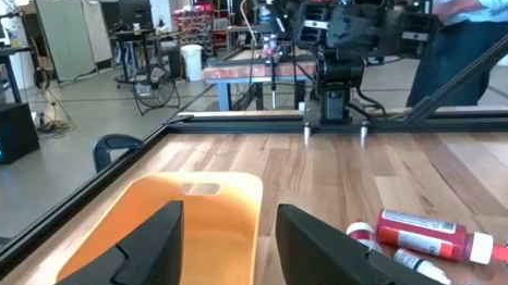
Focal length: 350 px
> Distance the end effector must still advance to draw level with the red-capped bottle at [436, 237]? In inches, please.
7.7 in.
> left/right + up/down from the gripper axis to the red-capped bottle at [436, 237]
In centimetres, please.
Right by 21.2 cm, then down by 12.9 cm.
